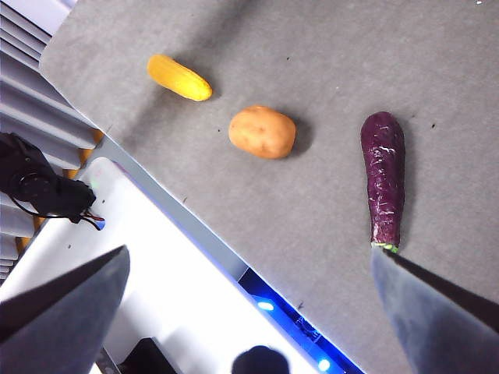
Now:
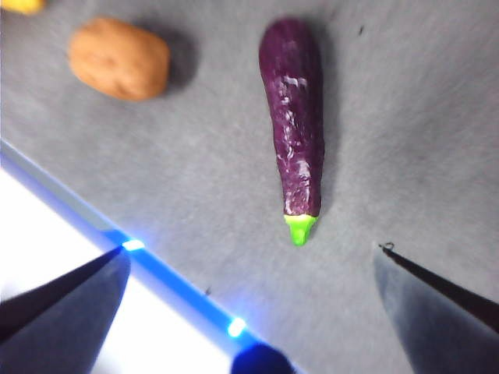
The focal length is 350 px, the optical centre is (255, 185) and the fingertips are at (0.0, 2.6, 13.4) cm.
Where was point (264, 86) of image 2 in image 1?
[363, 153]
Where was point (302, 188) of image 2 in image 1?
[387, 222]
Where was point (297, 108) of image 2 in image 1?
[387, 167]
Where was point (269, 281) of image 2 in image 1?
[352, 301]
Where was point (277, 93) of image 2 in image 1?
[373, 156]
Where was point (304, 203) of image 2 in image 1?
[388, 235]
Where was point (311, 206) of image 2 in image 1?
[393, 238]
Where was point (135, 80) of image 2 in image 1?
[275, 142]
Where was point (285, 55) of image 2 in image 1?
[381, 133]
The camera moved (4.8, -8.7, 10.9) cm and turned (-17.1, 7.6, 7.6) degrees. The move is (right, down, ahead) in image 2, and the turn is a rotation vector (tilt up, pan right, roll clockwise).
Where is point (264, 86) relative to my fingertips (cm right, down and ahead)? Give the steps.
Same point in image 1: (363, 153)
Lens distortion: small
Corrected for the turn = (363, 153) rotated by (17.1, -7.6, -7.6) degrees = (308, 32)
Parallax in y = 32 − 86 = -54 px
Pixels from centre = 32 − 185 = -153 px
Depth = (focal length × move down − pixels from centre × move ahead) ÷ parallax = (350 × (-8.7) − (-153) × 10.9) ÷ (-54) = (-3045 − (-1667.7)) ÷ (-54) = -1377.3 ÷ (-54) = 25.5 cm
Right of the camera = (x − centre x) × depth ÷ focal length = (264 − 255) × 25.5 ÷ 350 = 0.7 cm
Down from the camera = (y − centre y) × depth ÷ focal length = (86 − 185) × 25.5 ÷ 350 = -7.2 cm
From the fingertips = (right, down, depth) − fingertips = (0.7, -7.2, 25.5) − (0.0, 2.6, 13.4) = (0.7, -9.8, 12.1) cm
Between the fingers? no
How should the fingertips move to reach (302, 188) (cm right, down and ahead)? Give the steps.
Same point in image 1: (387, 222)
Lens distortion: small
Corrected for the turn = (387, 222) rotated by (17.1, -7.6, -7.6) degrees = (335, 103)
Parallax in y = 103 − 188 = -85 px
Pixels from centre = 103 − 185 = -82 px
Depth = (focal length × move down − pixels from centre × move ahead) ÷ parallax = (350 × (-8.7) − (-82) × 10.9) ÷ (-85) = (-3045 − (-893.8)) ÷ (-85) = -2151.2 ÷ (-85) = 25.3 cm
Right of the camera = (x − centre x) × depth ÷ focal length = (302 − 255) × 25.3 ÷ 350 = 3.4 cm
Down from the camera = (y − centre y) × depth ÷ focal length = (188 − 185) × 25.3 ÷ 350 = 0.2 cm
From the fingertips = (right, down, depth) − fingertips = (3.4, 0.2, 25.3) − (0.0, 2.6, 13.4) = (3.4, -2.4, 11.9) cm
Between the fingers? no
